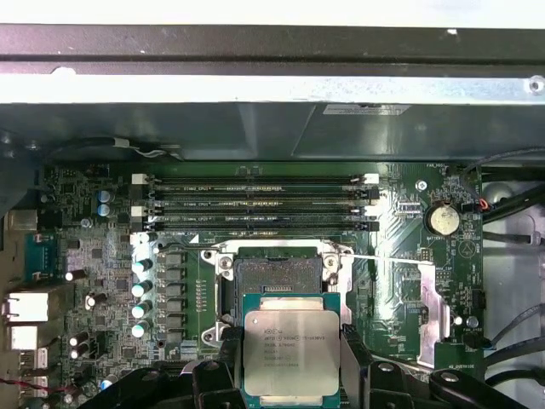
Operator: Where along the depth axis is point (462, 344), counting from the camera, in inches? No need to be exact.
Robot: 9
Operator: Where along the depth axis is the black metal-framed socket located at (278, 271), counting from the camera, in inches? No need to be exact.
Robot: 9
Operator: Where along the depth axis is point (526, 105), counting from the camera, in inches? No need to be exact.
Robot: 3
